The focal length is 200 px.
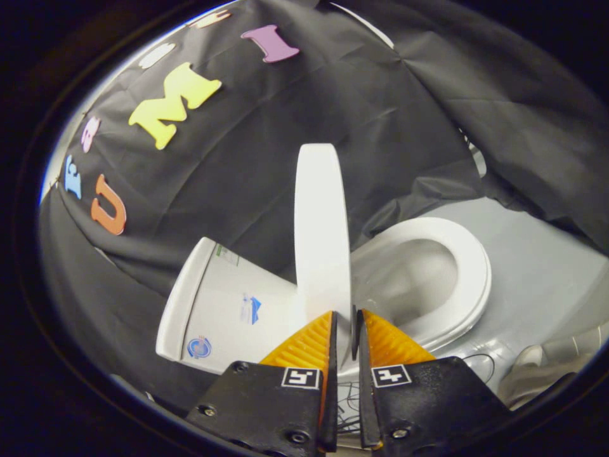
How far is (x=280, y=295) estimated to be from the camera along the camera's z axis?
53.8 cm

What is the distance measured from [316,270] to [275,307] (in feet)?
1.36

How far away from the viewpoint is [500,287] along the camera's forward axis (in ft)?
1.42

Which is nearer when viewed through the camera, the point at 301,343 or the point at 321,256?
the point at 301,343

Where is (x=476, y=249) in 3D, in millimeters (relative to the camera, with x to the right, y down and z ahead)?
(306, 43, 270)

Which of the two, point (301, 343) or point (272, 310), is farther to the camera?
point (272, 310)

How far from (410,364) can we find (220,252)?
516mm

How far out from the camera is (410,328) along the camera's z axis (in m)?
0.27

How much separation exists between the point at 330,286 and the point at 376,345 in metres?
0.06

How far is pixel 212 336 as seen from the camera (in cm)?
30.9

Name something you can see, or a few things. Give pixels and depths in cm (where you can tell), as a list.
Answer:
- bowl (409,279)
- pale ribbed hose (558,358)
- white toilet lid (320,228)
- white seat ring (472,273)
- white tank (225,311): 38.0 cm

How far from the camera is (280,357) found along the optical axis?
0.270 feet

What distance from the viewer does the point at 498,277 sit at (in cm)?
46.1

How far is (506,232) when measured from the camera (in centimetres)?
52.0

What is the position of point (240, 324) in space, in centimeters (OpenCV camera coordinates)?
(-15.0, 23.2, 37.9)

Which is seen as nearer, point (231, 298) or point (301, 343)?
point (301, 343)

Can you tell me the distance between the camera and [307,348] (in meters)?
0.09

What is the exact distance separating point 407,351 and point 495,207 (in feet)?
3.25
